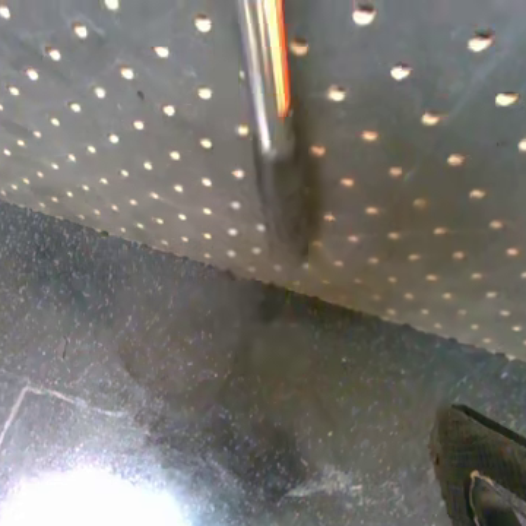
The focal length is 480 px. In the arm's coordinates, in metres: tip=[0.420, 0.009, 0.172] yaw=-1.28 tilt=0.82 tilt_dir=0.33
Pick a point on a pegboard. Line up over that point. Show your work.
Pegboard: pixel (507, 219)
Going straight down, the gripper lands at: (224, 422)
Gap right in the image ≈ 0.095 m
Gap up in the image ≈ 0.067 m
Image right, in the arm's axes = (cos(yaw), sin(yaw)) = (cos(-1.28), sin(-1.28)) = (0.287, -0.958)
Image up, in the arm's axes = (-sin(yaw), cos(yaw)) = (0.958, 0.287)
Move = gap right * image right + gap up * image up = 0.095 * (0.287, -0.958) + 0.067 * (0.958, 0.287) = (0.091, -0.072) m
Goal = tip + move = (0.420, 0.009) + (0.091, -0.072) = (0.511, -0.063) m
Distance to move = sqrt(0.091^2 + (-0.072)^2) = 0.116 m
Lined up before moving (within 0.02 m)? 0.116 >= 0.02, so no
